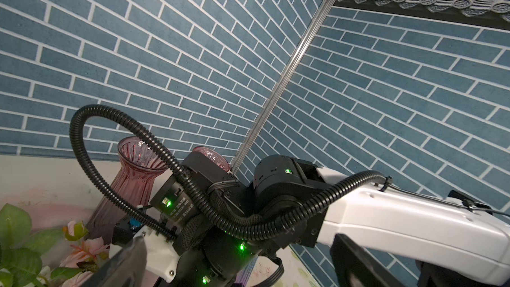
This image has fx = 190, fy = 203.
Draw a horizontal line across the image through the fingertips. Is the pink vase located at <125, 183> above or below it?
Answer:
above
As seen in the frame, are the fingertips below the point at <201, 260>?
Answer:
no
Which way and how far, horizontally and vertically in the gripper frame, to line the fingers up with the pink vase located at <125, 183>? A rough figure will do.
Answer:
8 inches to the left, then 6 inches down
